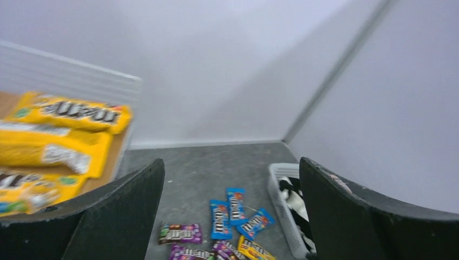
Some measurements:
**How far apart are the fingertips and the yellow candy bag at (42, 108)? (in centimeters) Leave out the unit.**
26.5

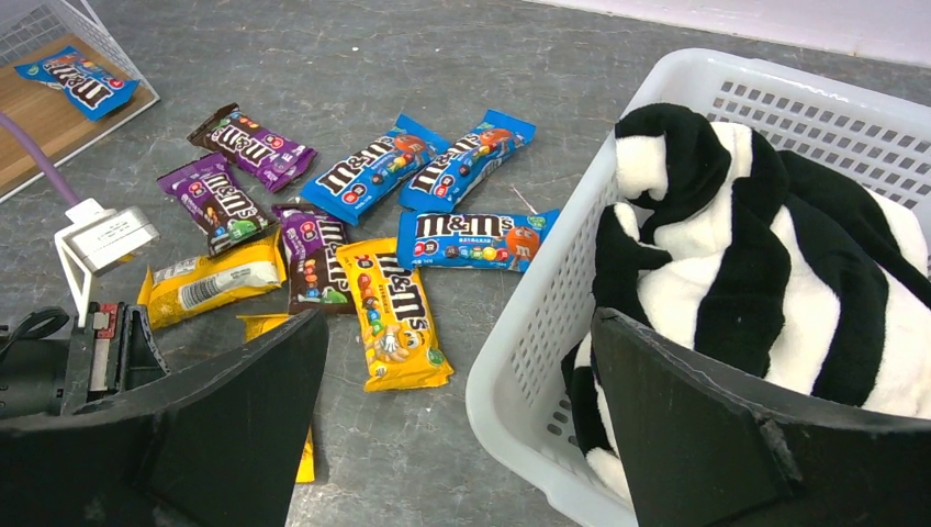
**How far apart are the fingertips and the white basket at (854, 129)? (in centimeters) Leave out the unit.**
37.9

